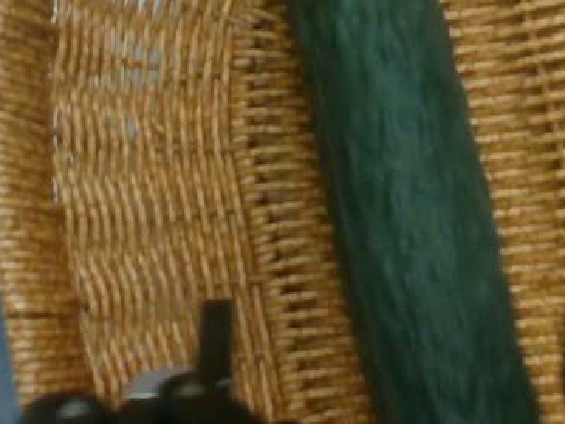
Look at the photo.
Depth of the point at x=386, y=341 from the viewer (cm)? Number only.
22.4
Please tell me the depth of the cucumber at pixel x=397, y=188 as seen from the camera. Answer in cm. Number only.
22.3
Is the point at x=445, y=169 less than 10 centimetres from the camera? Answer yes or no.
No
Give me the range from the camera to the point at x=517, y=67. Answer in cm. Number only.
25.9
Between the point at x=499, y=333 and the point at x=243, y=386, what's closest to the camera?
point at x=499, y=333
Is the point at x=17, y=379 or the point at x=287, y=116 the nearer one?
point at x=17, y=379
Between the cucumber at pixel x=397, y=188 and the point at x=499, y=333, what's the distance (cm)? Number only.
4.1
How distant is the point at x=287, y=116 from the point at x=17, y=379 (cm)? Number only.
10.8
